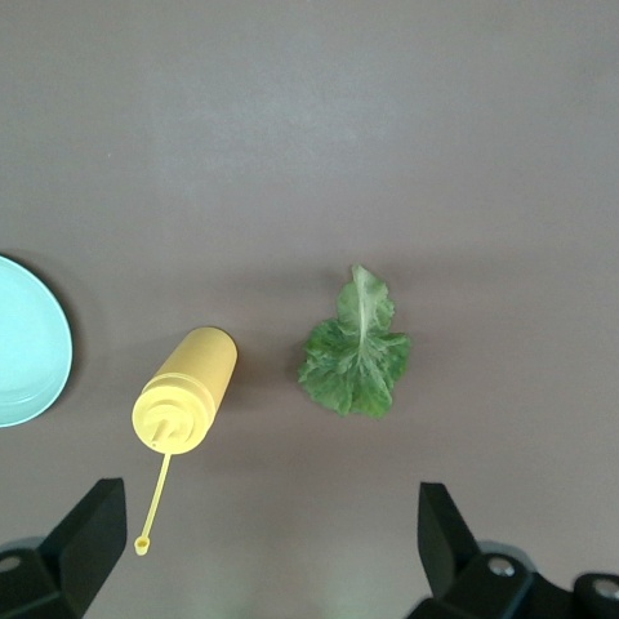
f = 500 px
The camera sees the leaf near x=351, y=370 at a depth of 54.7 cm.
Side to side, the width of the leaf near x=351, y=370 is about 11.0 cm.
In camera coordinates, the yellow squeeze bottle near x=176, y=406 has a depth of 38.8 cm.
